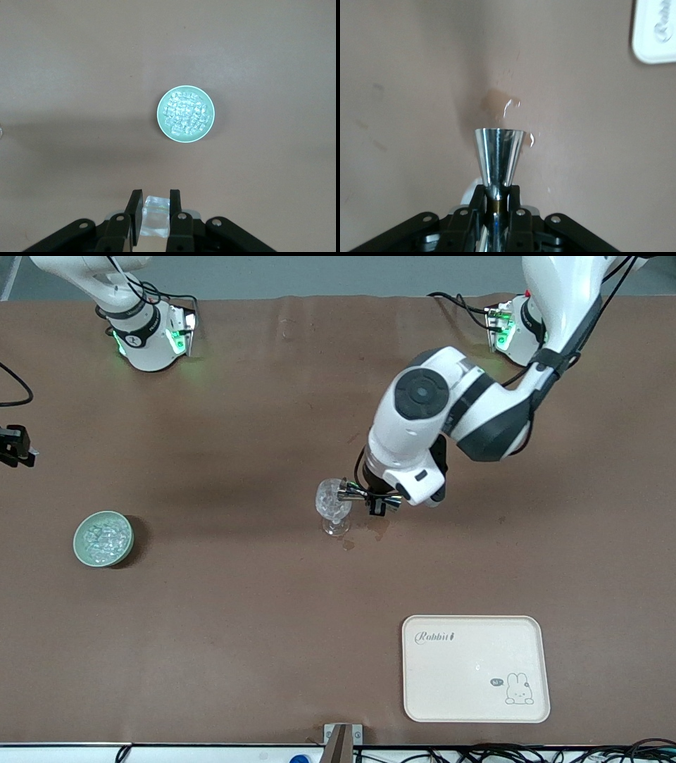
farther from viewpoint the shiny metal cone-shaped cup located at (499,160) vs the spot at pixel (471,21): The spot at pixel (471,21)
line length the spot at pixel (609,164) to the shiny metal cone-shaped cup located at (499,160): 32cm
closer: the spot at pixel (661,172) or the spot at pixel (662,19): The spot at pixel (662,19)
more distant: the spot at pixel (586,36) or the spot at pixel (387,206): The spot at pixel (387,206)
